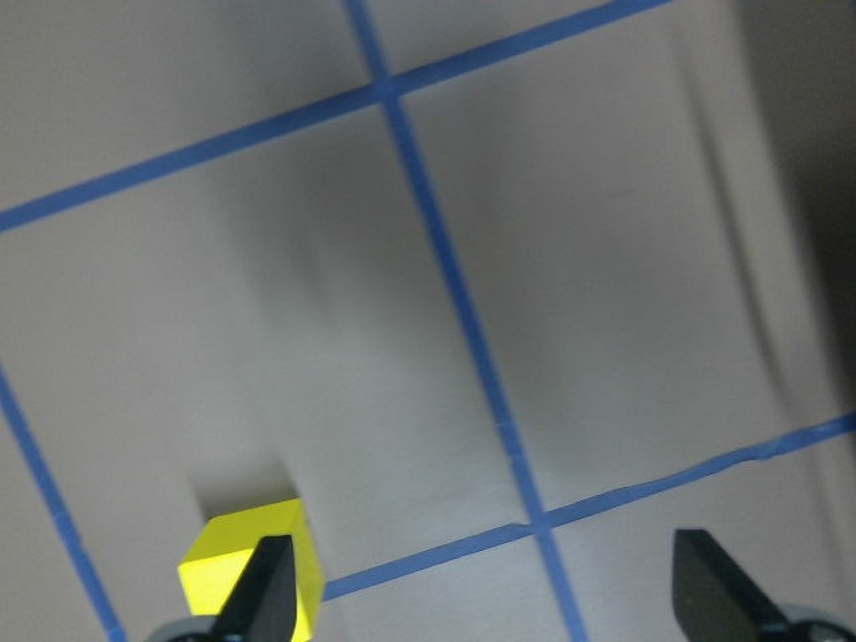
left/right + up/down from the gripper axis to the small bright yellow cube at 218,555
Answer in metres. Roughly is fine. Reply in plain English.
Aligning the claw with the small bright yellow cube at 218,555 in the gripper frame takes 0.11 m left and 0.06 m down.
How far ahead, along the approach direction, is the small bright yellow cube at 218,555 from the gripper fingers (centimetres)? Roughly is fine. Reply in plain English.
Counting only the direction the gripper points, the small bright yellow cube at 218,555 is ahead of the jaw tips by 12 cm.
